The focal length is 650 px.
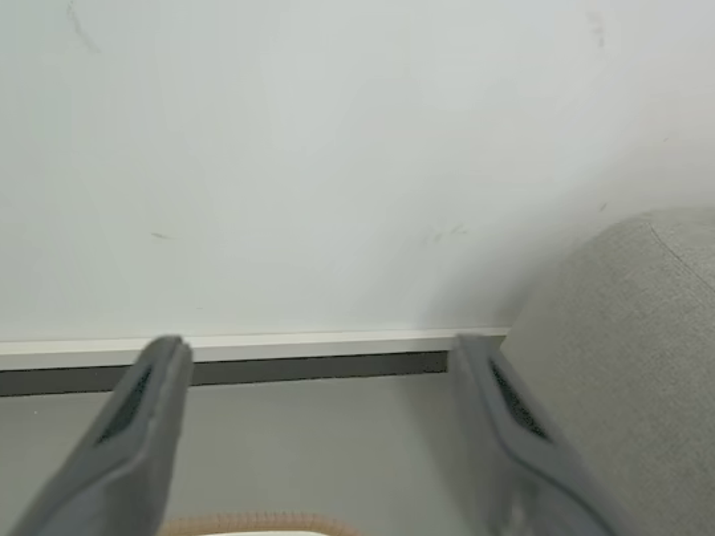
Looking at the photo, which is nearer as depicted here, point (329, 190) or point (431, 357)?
point (329, 190)

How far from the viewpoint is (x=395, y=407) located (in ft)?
2.516

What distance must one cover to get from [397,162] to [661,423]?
30.8 cm

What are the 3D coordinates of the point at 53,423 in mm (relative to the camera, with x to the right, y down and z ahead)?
(-295, 152, 600)

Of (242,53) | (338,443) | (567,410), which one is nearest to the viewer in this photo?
(242,53)

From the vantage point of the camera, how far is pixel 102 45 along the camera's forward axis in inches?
17.67

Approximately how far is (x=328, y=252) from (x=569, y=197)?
27.3cm

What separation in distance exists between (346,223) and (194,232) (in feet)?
0.486

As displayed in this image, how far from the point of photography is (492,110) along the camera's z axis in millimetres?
612

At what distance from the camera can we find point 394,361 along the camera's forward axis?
2.607 feet

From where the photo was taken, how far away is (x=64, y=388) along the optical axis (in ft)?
2.056

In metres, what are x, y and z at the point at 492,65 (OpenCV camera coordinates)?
(0.115, -0.174, 0.580)

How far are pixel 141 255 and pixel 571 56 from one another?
423 mm

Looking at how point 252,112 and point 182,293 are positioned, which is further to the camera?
point 182,293

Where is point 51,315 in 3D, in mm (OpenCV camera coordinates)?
(-282, 43, 573)

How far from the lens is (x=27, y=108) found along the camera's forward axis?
45.4 cm

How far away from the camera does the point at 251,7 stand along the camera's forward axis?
0.472 meters

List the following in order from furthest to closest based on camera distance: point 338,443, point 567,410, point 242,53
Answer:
point 338,443 → point 567,410 → point 242,53

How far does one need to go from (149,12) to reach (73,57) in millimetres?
62

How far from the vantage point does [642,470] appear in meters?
0.514

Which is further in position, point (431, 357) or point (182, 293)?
point (431, 357)

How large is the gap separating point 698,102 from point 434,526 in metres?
0.511

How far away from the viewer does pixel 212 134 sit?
0.523m
